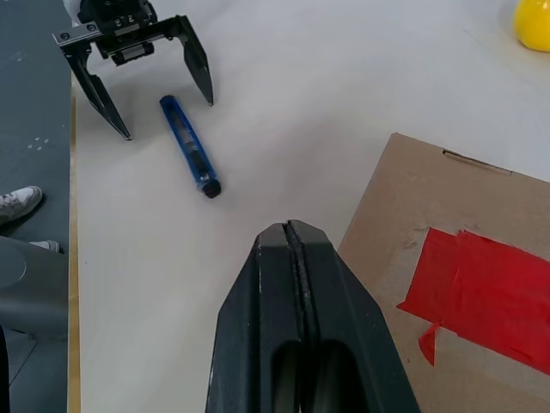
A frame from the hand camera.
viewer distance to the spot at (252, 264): 0.073 m
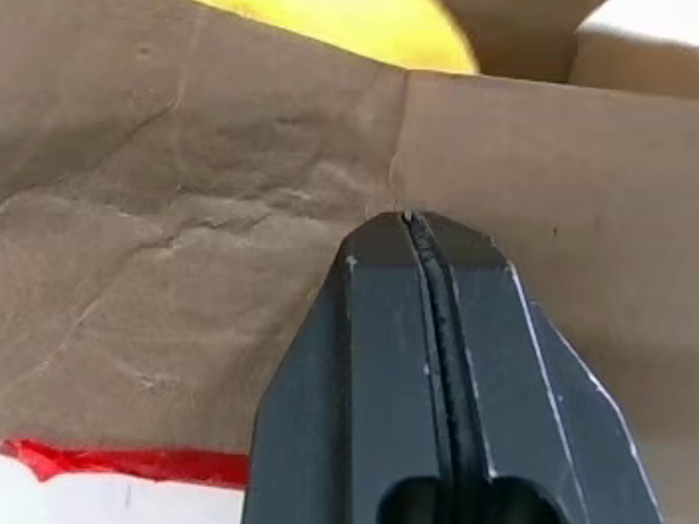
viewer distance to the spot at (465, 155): 0.100 m
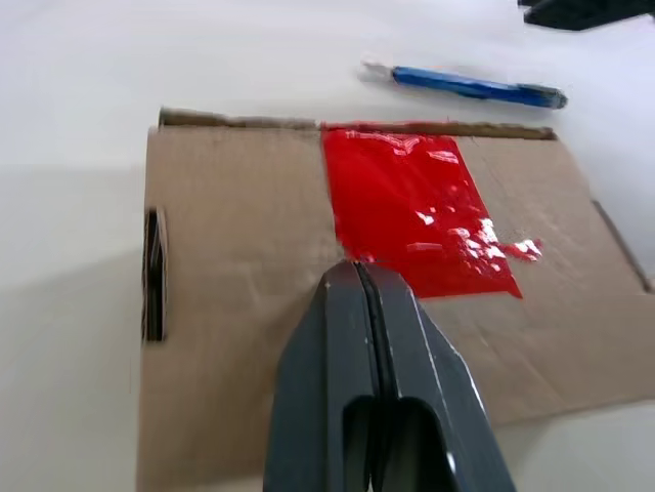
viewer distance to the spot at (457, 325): 0.102 m
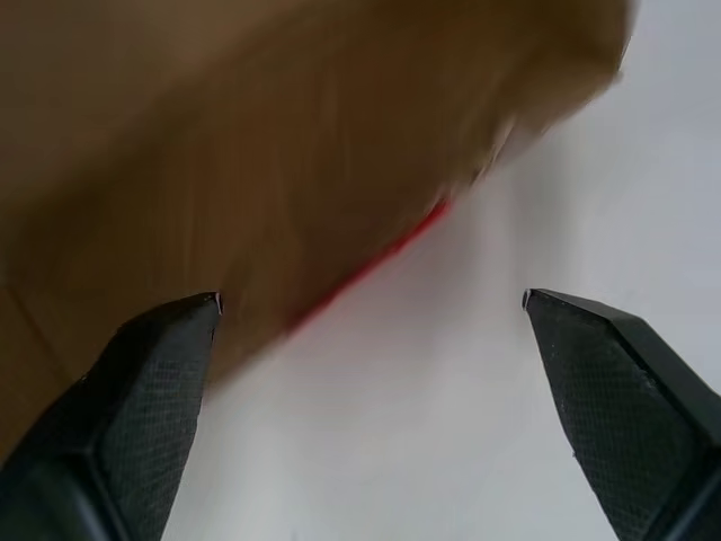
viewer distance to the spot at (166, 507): 0.072 m
